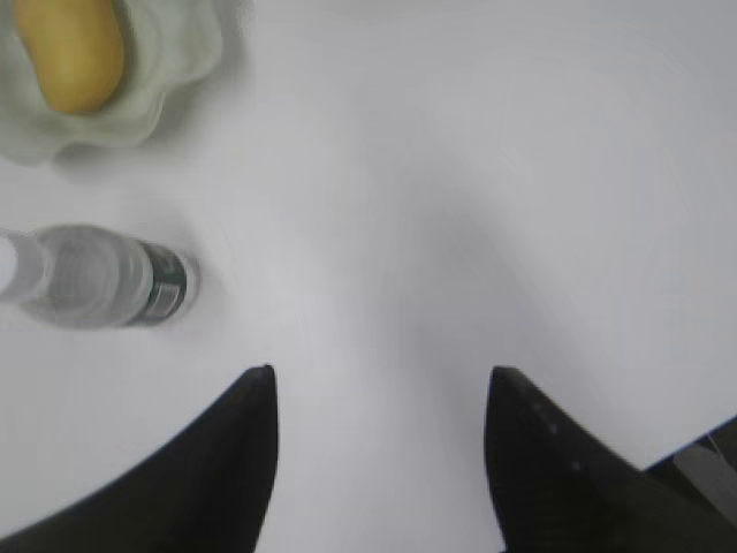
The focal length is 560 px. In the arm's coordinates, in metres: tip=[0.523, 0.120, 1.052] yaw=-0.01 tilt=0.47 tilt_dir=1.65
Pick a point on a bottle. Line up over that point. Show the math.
Bottle: pixel (73, 275)
Where the gripper would land: (392, 344)
Gap right in the image: about -0.154 m
Gap up in the image: about 0.039 m
Image right, in the arm's axes = (cos(yaw), sin(yaw)) = (cos(-0.01), sin(-0.01)) = (1.000, -0.010)
Image up, in the arm's axes = (-sin(yaw), cos(yaw)) = (0.010, 1.000)
Move = gap right * image right + gap up * image up = -0.154 * (1.000, -0.010) + 0.039 * (0.010, 1.000) = (-0.154, 0.041) m
New position = tip + move = (0.523, 0.120) + (-0.154, 0.041) = (0.369, 0.161) m
Length of the move = sqrt((-0.154)^2 + 0.041^2) = 0.159 m
Already lined up (within 0.02 m)? 0.159 >= 0.02, so no
